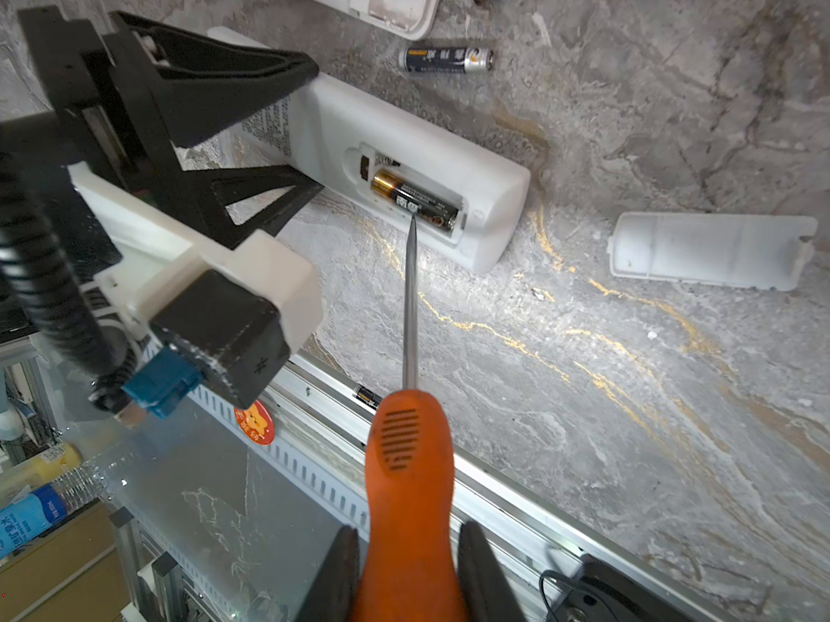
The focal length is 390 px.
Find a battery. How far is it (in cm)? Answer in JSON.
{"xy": [402, 193], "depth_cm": 18.2}
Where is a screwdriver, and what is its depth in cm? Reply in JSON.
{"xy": [410, 621], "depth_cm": 6.6}
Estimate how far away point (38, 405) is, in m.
0.761
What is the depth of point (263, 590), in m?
0.477
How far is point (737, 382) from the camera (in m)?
0.158
